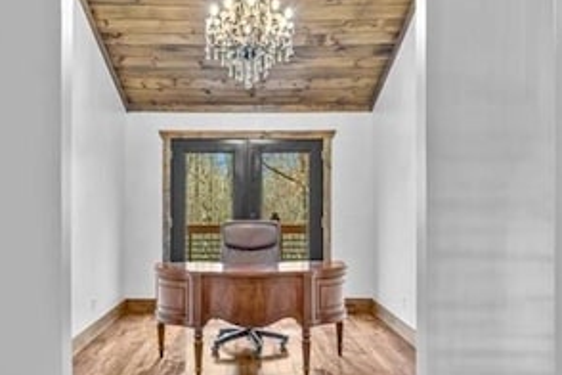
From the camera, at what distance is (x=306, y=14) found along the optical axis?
5.81m

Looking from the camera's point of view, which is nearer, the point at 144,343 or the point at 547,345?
the point at 547,345

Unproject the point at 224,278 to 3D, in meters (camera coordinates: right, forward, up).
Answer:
(-0.37, 4.04, -0.59)

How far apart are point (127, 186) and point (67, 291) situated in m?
4.93

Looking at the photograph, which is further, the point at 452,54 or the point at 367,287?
the point at 367,287

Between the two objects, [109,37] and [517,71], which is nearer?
[517,71]

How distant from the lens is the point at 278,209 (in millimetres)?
7557

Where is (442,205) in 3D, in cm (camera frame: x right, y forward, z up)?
(64, 256, -7)

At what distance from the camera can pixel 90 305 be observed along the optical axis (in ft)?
18.7

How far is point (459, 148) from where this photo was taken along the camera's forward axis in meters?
2.57

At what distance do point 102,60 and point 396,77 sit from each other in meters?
2.89

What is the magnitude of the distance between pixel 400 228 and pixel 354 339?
1.17m

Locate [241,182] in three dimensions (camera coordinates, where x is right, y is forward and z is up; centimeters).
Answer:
(-47, 749, 5)

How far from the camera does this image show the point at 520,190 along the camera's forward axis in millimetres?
2578

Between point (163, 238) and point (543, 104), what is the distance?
17.7 feet

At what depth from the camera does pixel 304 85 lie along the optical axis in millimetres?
6898

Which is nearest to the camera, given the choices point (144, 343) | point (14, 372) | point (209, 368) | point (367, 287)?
point (14, 372)

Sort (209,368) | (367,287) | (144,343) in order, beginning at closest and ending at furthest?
(209,368), (144,343), (367,287)

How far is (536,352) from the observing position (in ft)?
8.32

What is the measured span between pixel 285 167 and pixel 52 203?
5.17 meters

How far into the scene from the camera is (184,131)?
7348mm

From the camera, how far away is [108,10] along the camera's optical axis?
563 cm

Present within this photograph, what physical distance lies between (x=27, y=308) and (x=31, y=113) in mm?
761
